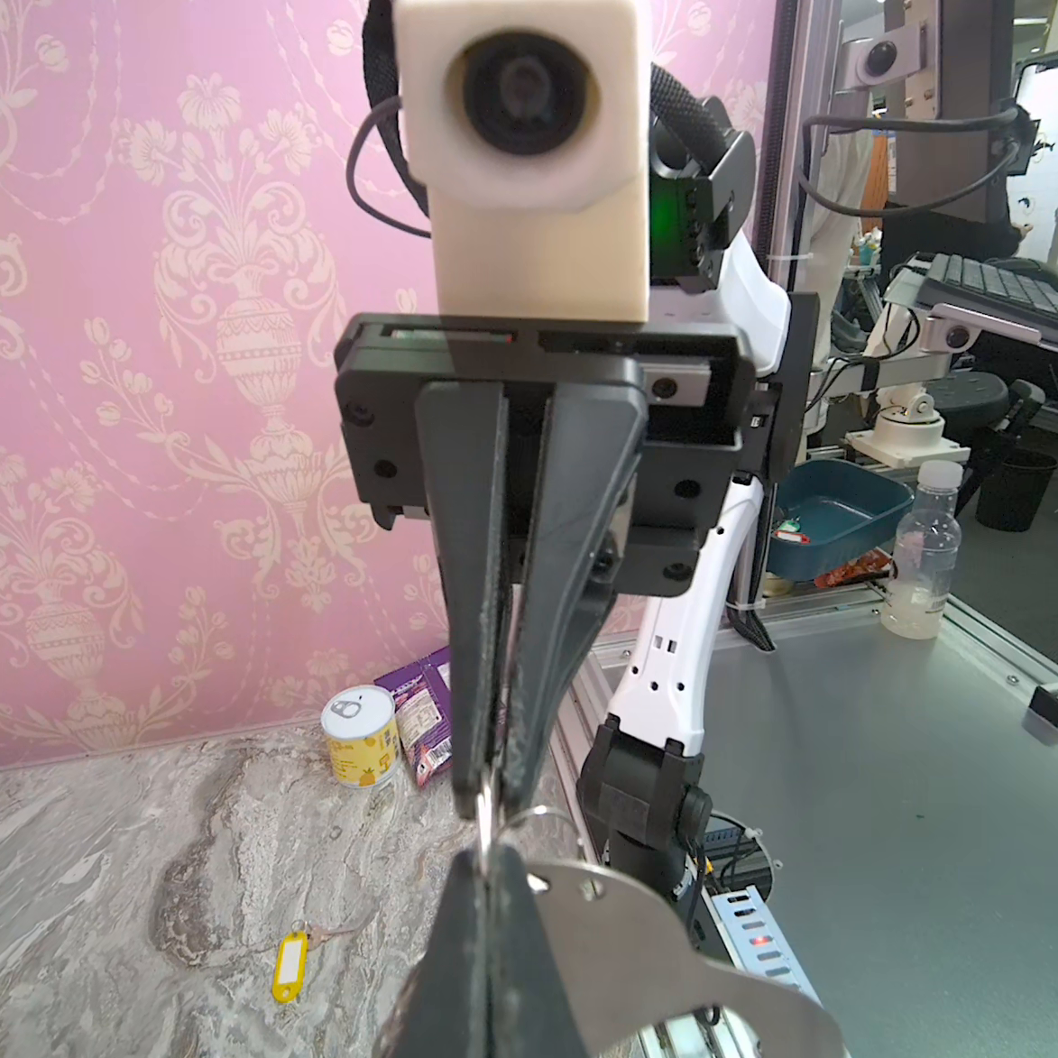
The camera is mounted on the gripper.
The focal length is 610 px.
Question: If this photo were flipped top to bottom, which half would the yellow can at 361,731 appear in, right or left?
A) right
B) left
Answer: B

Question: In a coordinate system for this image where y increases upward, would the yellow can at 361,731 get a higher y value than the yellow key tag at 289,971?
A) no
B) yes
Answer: B

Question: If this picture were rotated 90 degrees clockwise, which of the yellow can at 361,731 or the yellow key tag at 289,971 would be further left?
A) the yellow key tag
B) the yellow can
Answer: A

